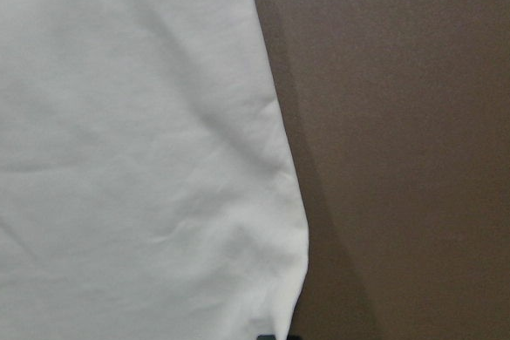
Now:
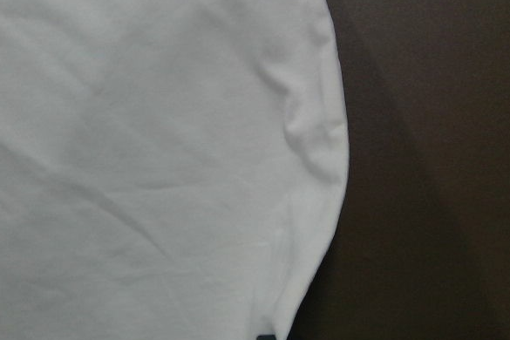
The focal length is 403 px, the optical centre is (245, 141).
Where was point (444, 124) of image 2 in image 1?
[374, 95]
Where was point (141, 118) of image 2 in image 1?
[5, 81]
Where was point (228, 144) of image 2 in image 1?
[116, 116]
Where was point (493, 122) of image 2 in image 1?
[430, 93]
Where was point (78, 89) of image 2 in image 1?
out of view
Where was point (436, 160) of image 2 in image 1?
[364, 138]
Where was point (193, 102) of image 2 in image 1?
[73, 62]
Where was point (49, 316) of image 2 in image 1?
out of view
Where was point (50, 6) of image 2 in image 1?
out of view
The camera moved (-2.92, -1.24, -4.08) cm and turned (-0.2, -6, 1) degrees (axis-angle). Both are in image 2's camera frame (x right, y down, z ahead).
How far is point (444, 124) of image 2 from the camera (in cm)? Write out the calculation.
In image 1: (374, 95)
Lens distortion: small
Without the rotation = (374, 95) rotated by (0.2, 6, -1) degrees = (422, 89)
Shift in y = 89 - 124 = -35 px
Pixels from centre = 89 - 141 = -52 px
Depth = (focal length × move down - pixels from centre × move ahead) / shift = (403 × (-1.24) - (-52) × (-4.08)) / (-35) = (-499.72 - 212.16) / (-35) = -711.88 / (-35) = 20.3 cm
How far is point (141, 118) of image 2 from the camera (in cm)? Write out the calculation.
In image 1: (5, 81)
Lens distortion: small
Without the rotation = (5, 81) rotated by (0.2, 6, -1) degrees = (58, 86)
Shift in x = 58 - 141 = -83 px
Pixels from centre = 58 - 245 = -187 px
Depth = (focal length × move right - pixels from centre × move ahead) / shift = (403 × (-2.92) - (-187) × (-4.08)) / (-83) = (-1176.76 - 762.96) / (-83) = -1939.72 / (-83) = 23.4 cm
